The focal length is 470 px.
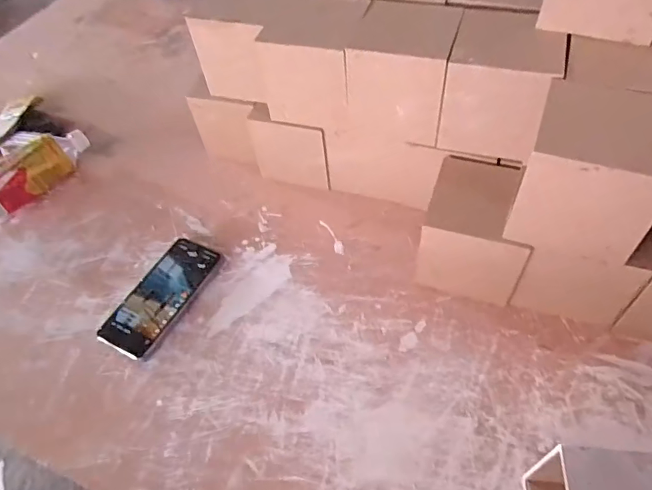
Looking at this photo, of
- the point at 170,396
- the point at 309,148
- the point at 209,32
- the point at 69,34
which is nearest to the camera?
the point at 170,396

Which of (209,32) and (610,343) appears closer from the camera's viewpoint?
(610,343)

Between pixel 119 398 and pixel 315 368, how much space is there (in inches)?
8.52

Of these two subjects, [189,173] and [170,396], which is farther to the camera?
[189,173]

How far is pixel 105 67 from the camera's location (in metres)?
0.944

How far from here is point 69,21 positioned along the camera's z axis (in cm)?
102.4

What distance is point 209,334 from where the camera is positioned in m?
0.561

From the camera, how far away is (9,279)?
635 millimetres

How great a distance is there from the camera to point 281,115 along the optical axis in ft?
2.005

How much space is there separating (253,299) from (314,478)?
21.8 cm

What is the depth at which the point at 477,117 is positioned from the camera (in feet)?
1.670

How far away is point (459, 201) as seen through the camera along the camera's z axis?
0.500 meters

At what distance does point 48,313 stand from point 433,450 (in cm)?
48.9

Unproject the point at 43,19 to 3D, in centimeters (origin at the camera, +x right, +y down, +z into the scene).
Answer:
(-61.0, -48.6, 101.5)

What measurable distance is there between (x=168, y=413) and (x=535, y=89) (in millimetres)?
501

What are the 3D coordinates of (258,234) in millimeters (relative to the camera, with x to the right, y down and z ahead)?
(-93, -14, 647)

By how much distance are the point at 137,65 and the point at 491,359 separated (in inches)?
33.52

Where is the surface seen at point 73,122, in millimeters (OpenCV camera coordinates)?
(-448, -217, 835)

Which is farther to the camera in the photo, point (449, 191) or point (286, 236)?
point (286, 236)

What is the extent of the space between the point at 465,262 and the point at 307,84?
27.6cm

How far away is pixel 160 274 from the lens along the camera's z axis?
1.975 ft

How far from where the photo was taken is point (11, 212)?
2.246 feet

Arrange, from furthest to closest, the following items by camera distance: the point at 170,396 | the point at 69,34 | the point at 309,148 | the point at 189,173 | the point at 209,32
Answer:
the point at 69,34, the point at 189,173, the point at 309,148, the point at 209,32, the point at 170,396
